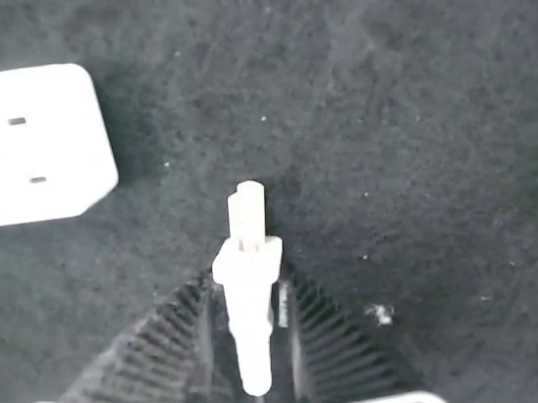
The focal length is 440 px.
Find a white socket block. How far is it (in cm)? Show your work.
Pixel: (31, 148)
Endpoints: (28, 68), (47, 220)
Span in pixels = √((47 − 28)² + (220 − 68)²) = 153 px
Actual span ≈ 3.0 cm
Depth = focal length × actual span ÷ span in pixels = 440 × 3.0 ÷ 153 = 8.6 cm
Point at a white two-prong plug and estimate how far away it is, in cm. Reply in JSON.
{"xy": [247, 251], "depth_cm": 10.8}
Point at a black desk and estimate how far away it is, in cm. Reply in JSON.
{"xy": [443, 133], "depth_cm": 10.5}
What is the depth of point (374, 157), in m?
0.107
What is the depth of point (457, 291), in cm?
11.9
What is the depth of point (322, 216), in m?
0.112
